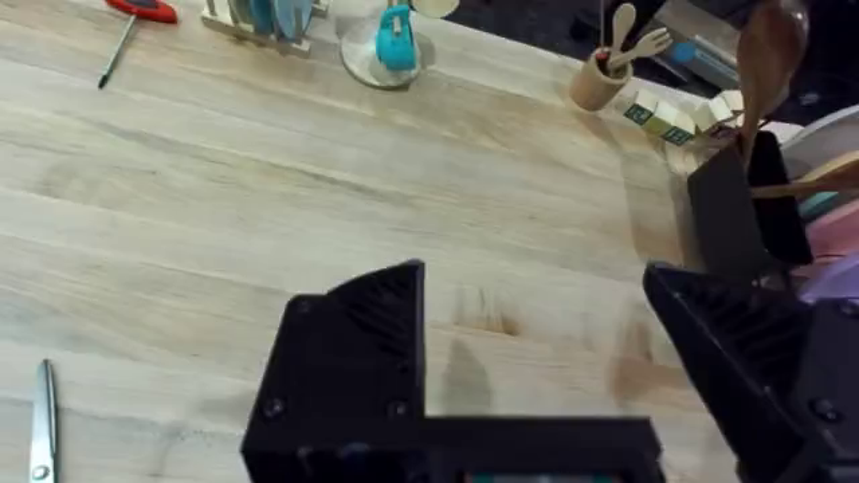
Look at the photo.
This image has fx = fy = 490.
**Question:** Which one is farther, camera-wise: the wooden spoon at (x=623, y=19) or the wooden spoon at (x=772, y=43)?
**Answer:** The wooden spoon at (x=623, y=19)

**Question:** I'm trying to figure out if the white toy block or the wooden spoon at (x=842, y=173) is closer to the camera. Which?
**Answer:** The wooden spoon

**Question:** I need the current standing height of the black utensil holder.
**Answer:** 126 mm

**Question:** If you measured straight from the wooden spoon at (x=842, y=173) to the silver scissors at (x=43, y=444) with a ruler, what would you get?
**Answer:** 761 mm

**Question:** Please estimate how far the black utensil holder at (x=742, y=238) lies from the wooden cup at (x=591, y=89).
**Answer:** 259 mm

